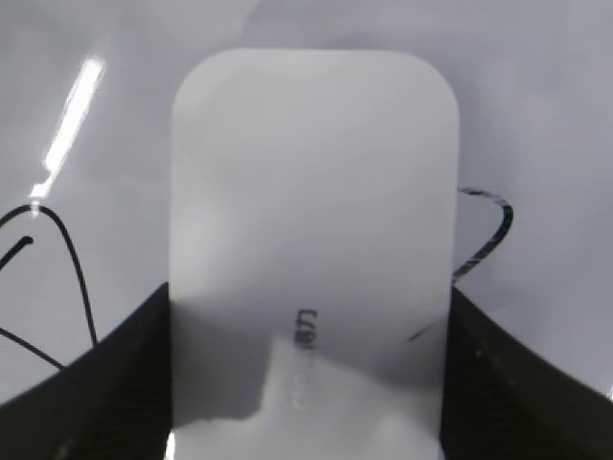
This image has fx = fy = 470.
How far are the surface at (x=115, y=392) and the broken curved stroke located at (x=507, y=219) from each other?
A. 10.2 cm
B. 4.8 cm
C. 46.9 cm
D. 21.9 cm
A
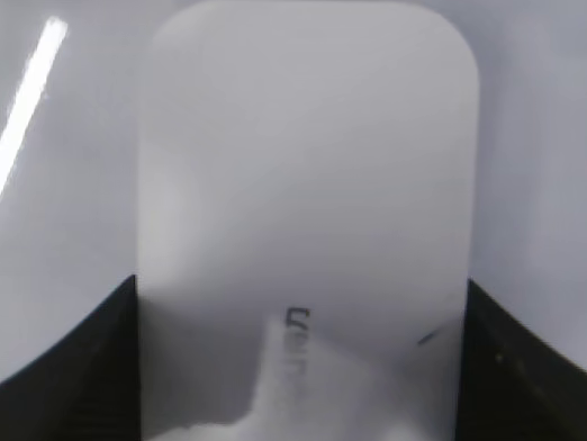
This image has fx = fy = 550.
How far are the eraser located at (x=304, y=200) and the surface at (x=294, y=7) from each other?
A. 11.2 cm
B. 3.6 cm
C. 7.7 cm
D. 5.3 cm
B
